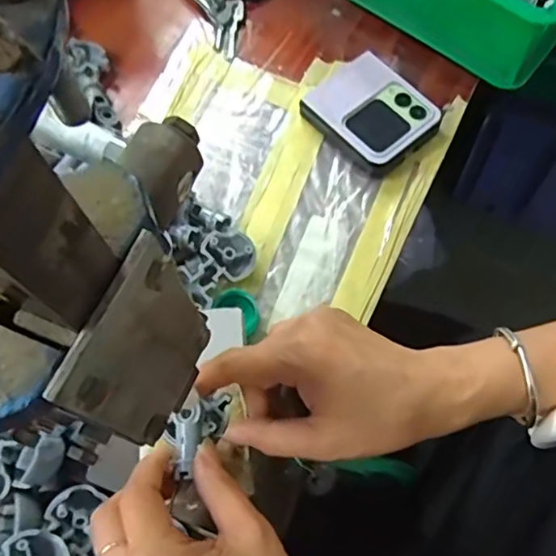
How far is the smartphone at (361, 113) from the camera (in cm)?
44.5
